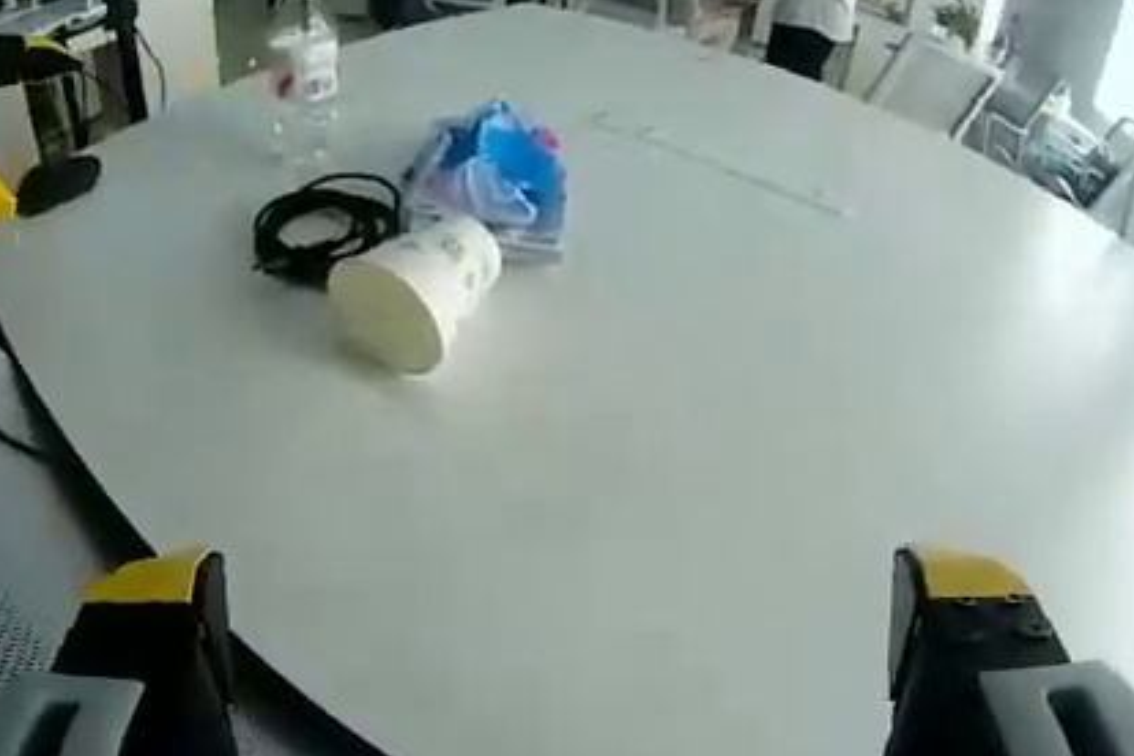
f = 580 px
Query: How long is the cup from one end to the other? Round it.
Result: 4 inches.
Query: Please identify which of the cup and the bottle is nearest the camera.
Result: The cup.
